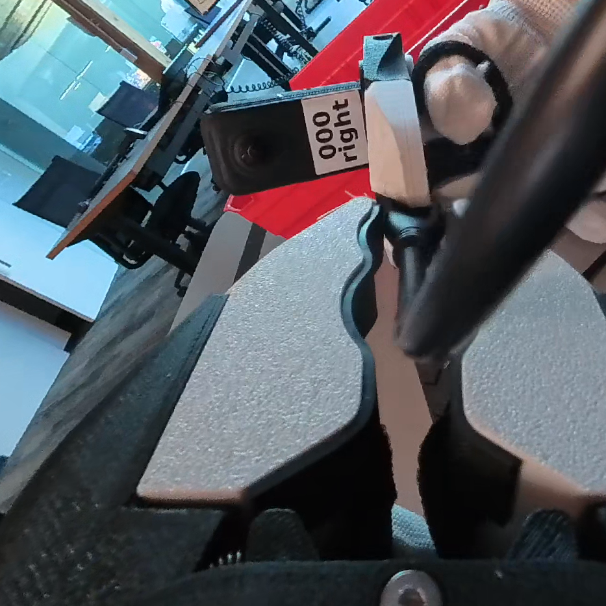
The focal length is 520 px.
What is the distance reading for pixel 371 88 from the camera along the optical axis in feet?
0.51

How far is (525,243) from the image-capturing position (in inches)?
2.06

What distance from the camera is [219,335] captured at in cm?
9.2

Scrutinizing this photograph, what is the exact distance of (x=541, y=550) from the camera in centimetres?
5.5

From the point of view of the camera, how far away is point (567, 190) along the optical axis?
0.155 ft

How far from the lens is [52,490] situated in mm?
74

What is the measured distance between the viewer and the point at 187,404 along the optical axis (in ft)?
0.27

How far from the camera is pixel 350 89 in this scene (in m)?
0.25
